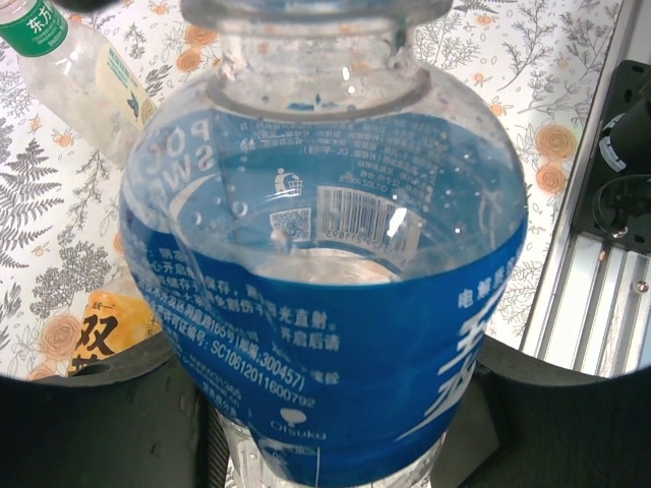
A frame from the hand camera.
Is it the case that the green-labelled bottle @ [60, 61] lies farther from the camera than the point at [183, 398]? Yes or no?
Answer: Yes.
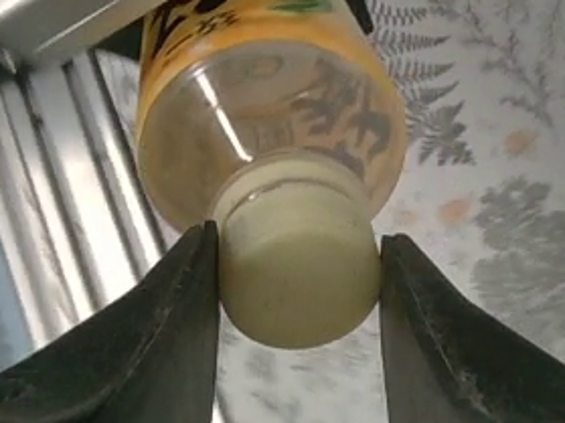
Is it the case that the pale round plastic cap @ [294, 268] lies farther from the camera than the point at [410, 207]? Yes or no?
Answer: No.
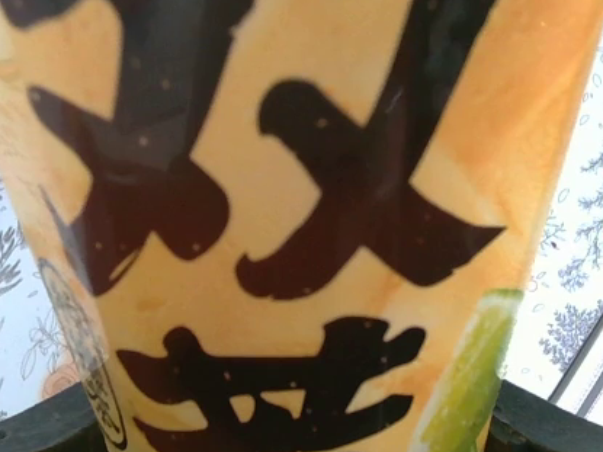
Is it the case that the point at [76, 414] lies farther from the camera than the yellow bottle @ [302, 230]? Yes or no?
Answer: Yes.
